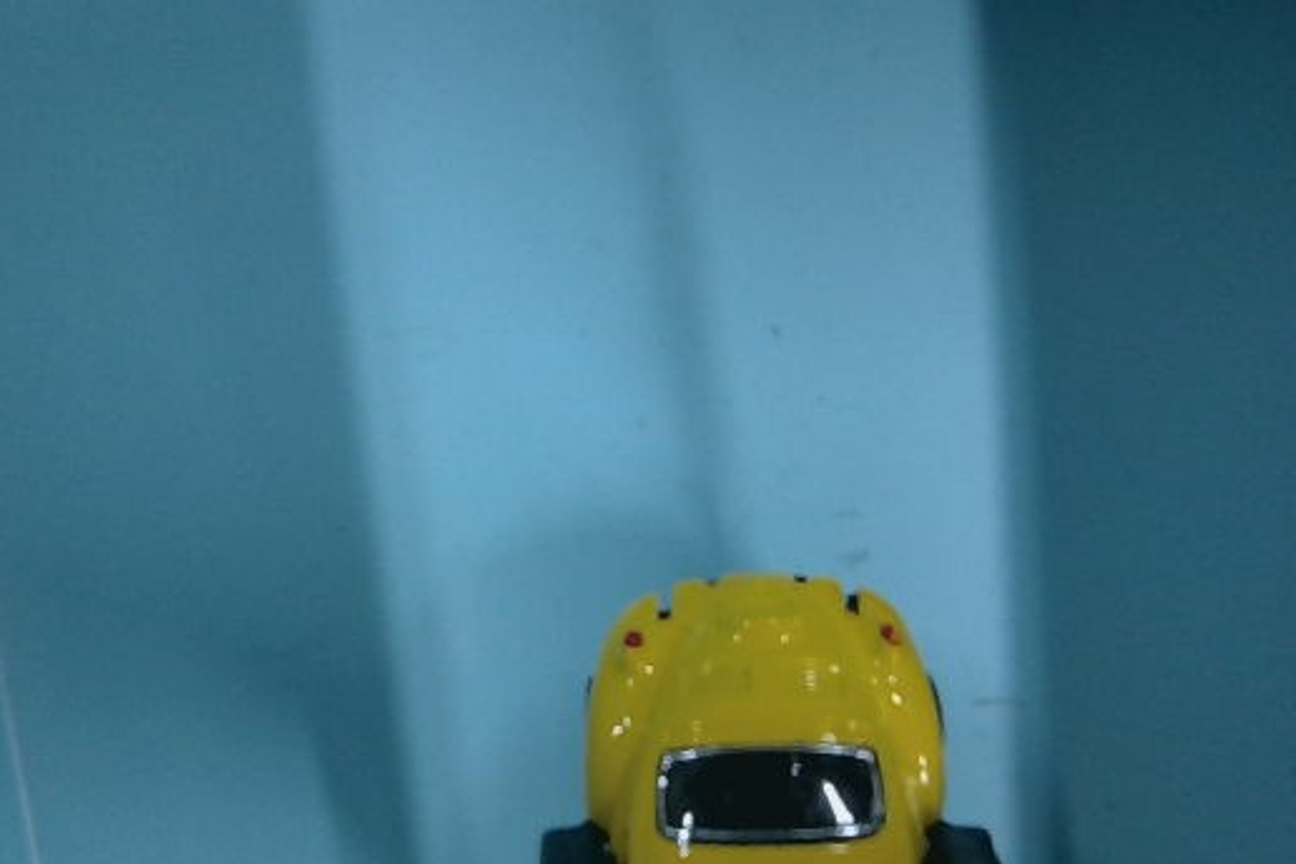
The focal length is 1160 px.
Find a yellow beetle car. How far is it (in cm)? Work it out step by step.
Pixel: (764, 712)
Endpoints: (601, 826), (928, 826)
Size in pixels = 928 − 601 = 327 px
Real size ≈ 4.2 cm
Distance from the camera = focal length × real size / size in pixels = 1160 × 4.2 / 327 = 14.9 cm
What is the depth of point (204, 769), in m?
0.18
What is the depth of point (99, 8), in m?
0.17
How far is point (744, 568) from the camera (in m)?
0.18
